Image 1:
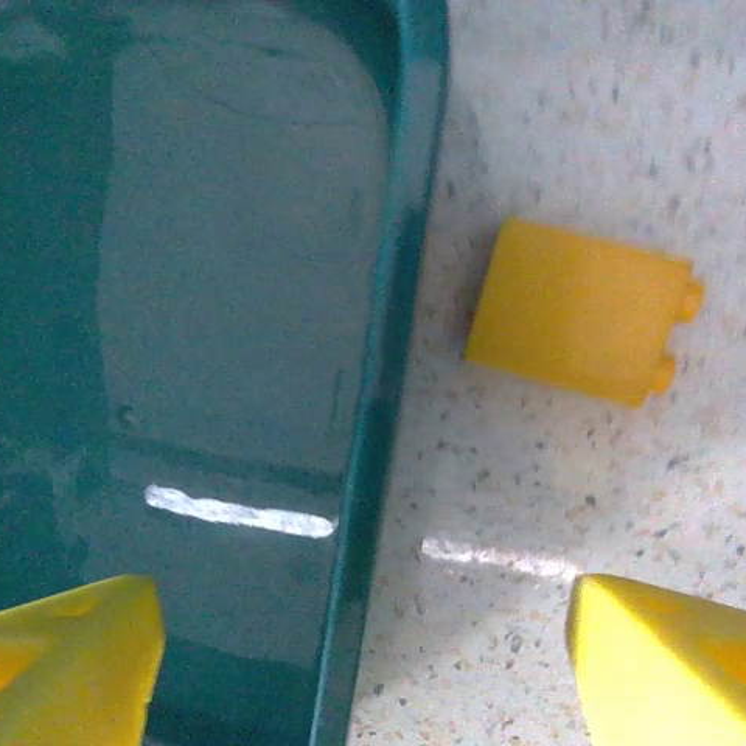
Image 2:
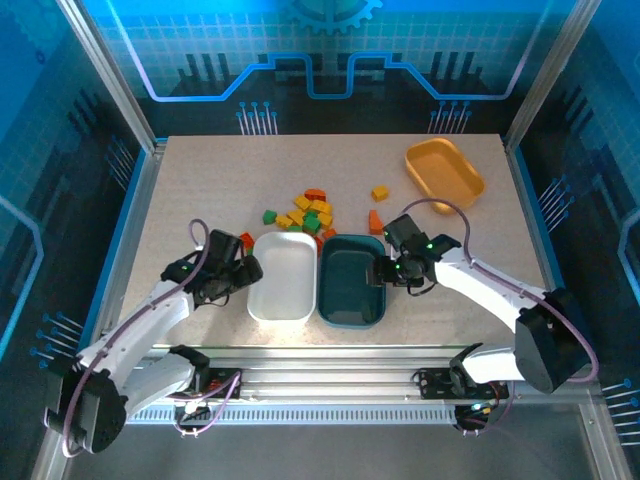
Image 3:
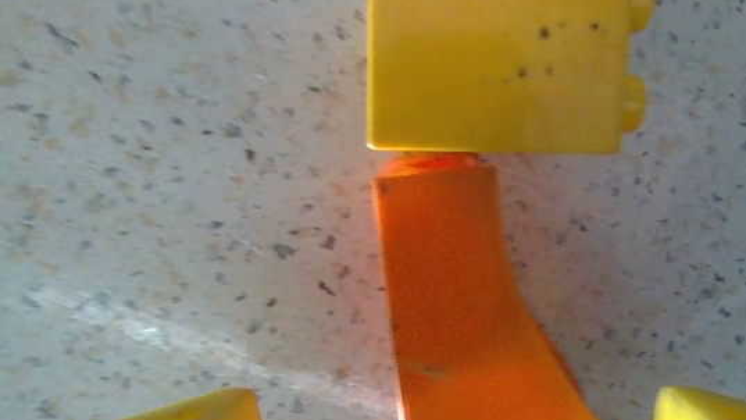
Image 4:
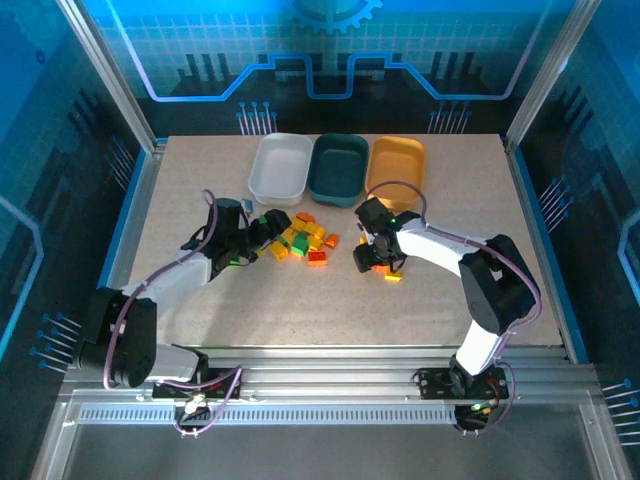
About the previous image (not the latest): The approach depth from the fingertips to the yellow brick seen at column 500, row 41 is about 1.4 cm.
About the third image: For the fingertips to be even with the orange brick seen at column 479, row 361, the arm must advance 0.8 cm.
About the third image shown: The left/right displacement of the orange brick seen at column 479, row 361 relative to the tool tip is 0.5 cm right.
